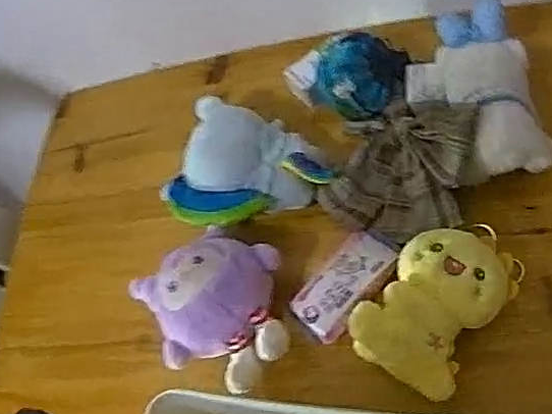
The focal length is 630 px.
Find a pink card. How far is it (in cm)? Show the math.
Location: (343, 281)
Edge pixels: (306, 330), (379, 240)
Size in the image = √((379 - 306)² + (330 - 240)²) = 116 px
Actual size ≈ 8.8 cm
Distance from the camera = focal length · actual size / size in the image = 630 · 8.8 / 116 = 47.8 cm
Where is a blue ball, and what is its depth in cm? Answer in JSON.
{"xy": [361, 68], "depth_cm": 52.8}
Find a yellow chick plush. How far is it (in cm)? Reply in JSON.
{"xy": [437, 303], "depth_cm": 42.1}
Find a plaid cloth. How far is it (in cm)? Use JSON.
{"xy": [404, 176], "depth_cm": 49.9}
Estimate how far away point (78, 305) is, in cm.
55.6
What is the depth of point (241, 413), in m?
0.42
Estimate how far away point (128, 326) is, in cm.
52.6
